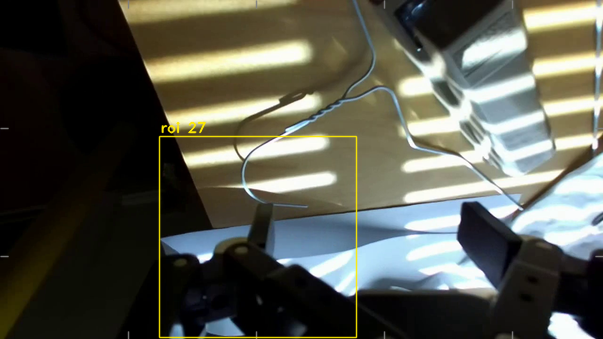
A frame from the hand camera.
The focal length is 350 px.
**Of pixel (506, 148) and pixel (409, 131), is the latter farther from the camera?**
yep

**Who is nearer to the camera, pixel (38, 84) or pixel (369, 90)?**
pixel (369, 90)

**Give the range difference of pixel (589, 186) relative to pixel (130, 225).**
approx. -773 mm

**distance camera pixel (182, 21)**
approx. 176 mm

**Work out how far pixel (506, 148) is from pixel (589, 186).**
approx. 145 mm

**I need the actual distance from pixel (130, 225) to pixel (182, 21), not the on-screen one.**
approx. 1007 mm

